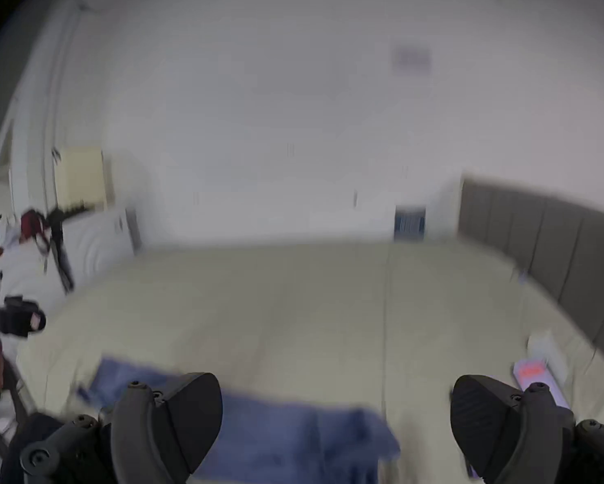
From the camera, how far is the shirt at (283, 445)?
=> roughly 240 mm
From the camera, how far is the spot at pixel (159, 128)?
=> roughly 1326 mm
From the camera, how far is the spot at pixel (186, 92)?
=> roughly 1223 mm
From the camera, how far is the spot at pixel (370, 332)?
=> roughly 466 mm
